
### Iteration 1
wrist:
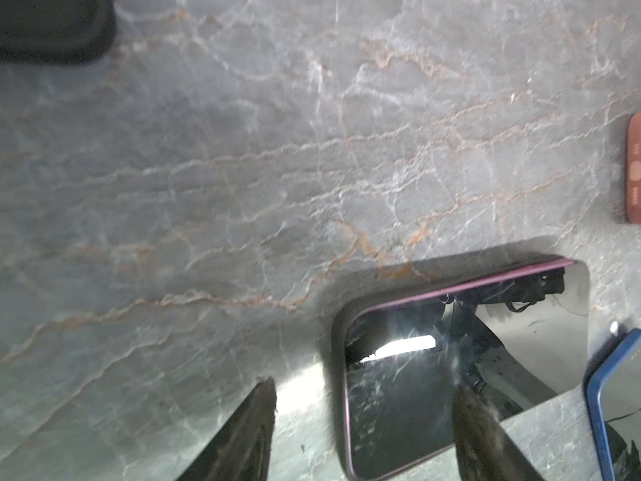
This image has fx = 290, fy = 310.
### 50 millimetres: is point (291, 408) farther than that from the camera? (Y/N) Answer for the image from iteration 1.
Y.


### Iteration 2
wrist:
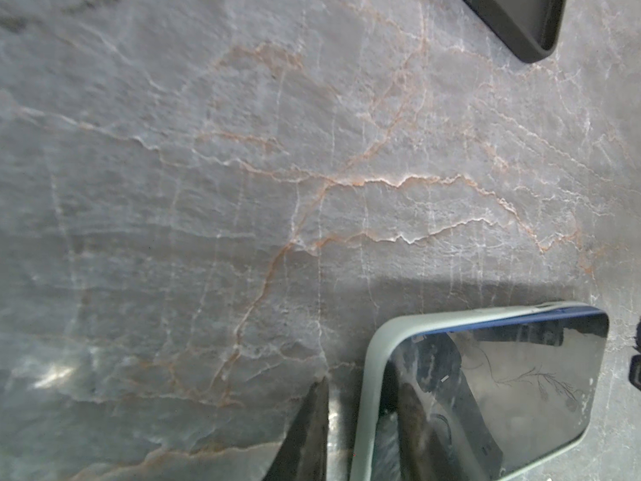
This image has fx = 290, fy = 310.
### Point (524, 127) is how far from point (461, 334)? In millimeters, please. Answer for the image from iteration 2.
About 106 millimetres.

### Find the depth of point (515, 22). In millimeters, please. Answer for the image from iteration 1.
About 131 millimetres.


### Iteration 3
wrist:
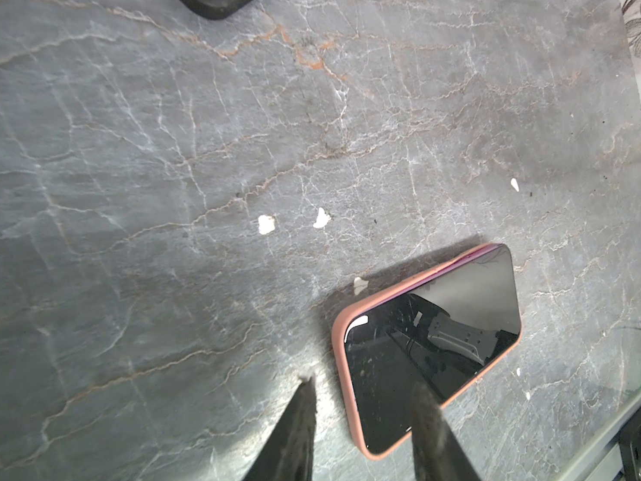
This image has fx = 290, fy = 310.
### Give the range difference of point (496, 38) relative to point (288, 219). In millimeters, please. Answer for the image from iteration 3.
About 95 millimetres.

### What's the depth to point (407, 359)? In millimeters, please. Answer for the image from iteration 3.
About 157 millimetres.

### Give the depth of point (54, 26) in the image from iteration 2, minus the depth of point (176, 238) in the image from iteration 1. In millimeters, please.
-24 millimetres.

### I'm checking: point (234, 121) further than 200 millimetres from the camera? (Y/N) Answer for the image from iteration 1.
N.

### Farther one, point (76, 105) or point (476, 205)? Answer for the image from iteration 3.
Point (476, 205).

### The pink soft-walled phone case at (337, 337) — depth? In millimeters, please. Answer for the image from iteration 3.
About 143 millimetres.

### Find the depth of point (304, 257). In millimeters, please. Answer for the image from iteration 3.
About 153 millimetres.

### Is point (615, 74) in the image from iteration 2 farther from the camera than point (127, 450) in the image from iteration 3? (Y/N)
Y.

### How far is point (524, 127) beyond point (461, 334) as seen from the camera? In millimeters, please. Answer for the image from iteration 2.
About 28 millimetres.

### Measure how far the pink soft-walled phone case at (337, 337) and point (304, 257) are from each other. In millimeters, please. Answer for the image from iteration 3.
About 41 millimetres.

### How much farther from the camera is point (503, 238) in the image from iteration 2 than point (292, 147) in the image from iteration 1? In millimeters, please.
23 millimetres.

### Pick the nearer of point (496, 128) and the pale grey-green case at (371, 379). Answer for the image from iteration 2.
The pale grey-green case at (371, 379).

